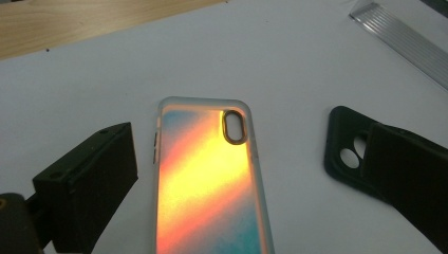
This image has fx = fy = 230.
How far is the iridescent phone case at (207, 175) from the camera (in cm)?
16.6
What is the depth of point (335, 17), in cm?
32.8
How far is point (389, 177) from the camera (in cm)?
8.1
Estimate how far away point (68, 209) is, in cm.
5.7
